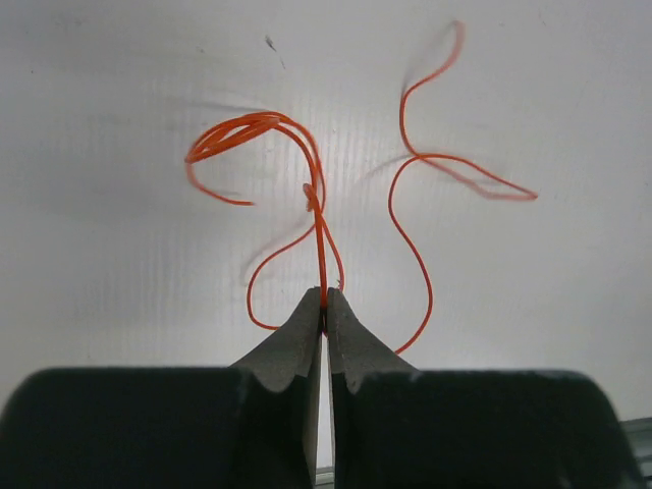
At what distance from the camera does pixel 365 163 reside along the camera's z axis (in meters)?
0.22

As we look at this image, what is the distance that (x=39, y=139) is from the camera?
0.18m

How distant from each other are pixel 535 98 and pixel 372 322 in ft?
0.57

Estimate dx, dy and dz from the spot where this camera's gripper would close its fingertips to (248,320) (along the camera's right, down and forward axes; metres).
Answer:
(-0.039, 0.021, 0.085)

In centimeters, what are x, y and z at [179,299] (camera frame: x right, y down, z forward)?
(-7.6, 2.3, 22.0)

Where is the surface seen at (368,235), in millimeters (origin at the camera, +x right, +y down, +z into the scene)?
(31, -13, 236)

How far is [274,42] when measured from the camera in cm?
19.0

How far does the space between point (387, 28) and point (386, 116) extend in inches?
1.75

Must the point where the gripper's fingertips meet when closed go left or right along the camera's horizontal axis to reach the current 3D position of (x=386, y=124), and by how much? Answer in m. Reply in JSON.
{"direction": "right", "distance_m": 0.041}

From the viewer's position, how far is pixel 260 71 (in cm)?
19.3

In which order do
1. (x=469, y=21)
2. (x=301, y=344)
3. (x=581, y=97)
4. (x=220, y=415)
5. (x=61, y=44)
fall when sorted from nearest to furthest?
(x=220, y=415)
(x=301, y=344)
(x=61, y=44)
(x=469, y=21)
(x=581, y=97)

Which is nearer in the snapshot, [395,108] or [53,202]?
[53,202]

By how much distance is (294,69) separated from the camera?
0.644ft

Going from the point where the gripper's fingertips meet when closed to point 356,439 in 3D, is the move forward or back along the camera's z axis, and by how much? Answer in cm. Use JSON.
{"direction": "back", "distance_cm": 10.8}

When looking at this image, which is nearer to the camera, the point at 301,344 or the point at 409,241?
the point at 301,344

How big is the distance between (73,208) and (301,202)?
0.371 feet

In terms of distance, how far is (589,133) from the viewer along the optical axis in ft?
0.83

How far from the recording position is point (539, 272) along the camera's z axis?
11.02 inches

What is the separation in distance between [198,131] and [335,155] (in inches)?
2.86

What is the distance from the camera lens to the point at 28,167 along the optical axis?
0.594 feet

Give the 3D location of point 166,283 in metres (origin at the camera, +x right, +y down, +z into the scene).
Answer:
(-0.082, 0.015, 0.215)

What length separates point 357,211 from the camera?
0.23 m

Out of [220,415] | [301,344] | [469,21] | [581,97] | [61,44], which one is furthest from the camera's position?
[581,97]

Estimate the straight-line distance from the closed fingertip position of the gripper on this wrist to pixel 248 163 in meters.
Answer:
0.09

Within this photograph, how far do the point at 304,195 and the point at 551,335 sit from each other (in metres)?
0.23

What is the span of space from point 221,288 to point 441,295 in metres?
0.14
